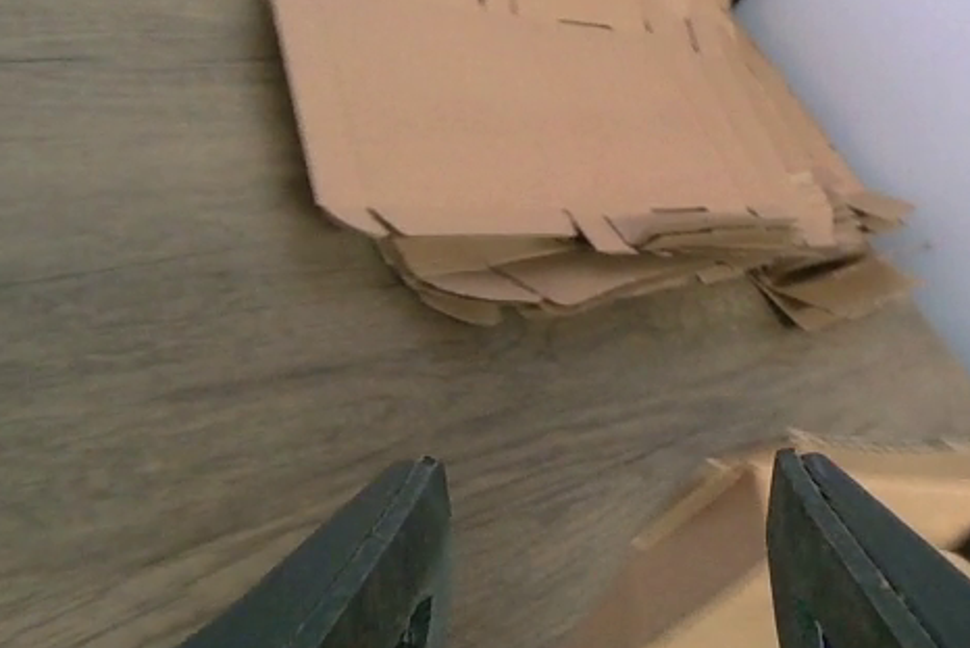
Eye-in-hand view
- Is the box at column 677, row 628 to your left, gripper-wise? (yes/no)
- No
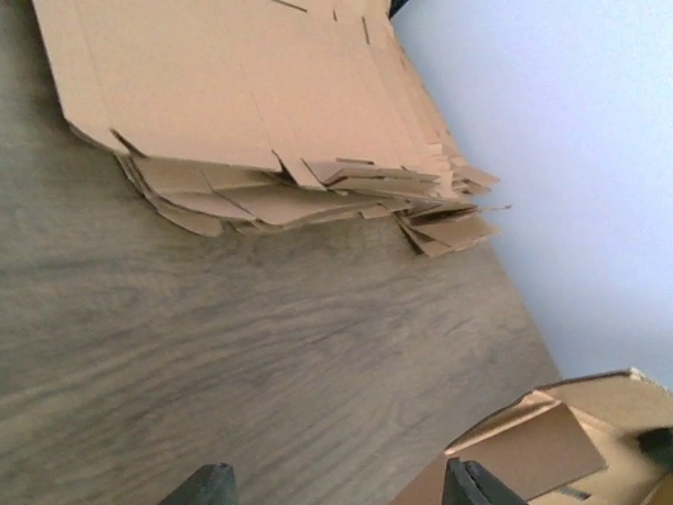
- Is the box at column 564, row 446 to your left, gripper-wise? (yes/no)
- No
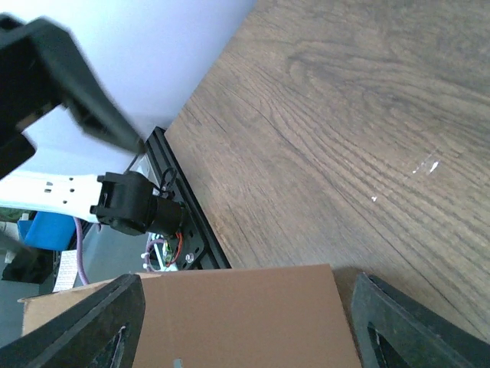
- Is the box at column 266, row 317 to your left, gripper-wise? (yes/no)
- No
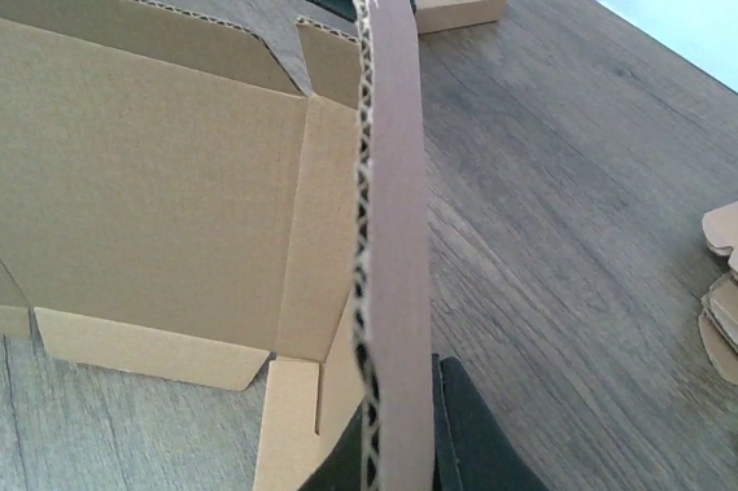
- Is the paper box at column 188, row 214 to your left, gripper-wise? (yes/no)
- Yes
